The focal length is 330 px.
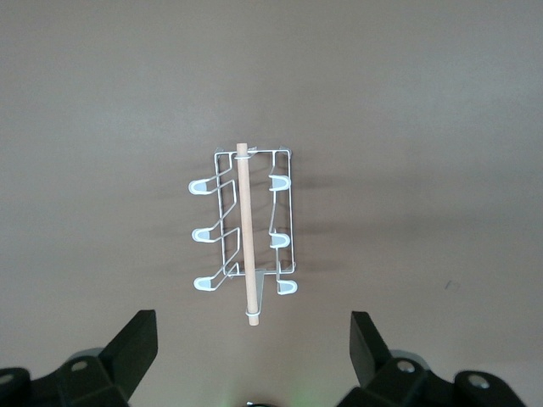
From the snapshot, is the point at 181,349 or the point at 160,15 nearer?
the point at 160,15

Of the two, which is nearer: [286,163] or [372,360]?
[372,360]

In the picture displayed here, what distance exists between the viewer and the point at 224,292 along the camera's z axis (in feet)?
2.09

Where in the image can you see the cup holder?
(224,273)

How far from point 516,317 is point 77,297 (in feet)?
2.82

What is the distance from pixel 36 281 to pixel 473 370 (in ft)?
2.91

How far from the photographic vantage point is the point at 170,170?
593mm

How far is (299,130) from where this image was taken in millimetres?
576

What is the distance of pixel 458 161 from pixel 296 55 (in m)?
0.34

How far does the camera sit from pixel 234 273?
0.62 metres

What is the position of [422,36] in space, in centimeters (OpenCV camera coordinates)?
(24.7, -28.4, 54.4)

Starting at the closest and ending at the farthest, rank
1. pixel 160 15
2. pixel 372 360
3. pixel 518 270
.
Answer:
1. pixel 372 360
2. pixel 160 15
3. pixel 518 270

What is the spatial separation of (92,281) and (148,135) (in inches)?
12.10

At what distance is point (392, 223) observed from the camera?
1.984ft

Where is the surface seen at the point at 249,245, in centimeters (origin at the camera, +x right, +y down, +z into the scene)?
(-3.3, 5.0, 43.2)

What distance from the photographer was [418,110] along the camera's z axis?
1.858 feet

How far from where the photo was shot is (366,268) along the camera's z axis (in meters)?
0.62

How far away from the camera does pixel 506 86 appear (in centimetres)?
55.7
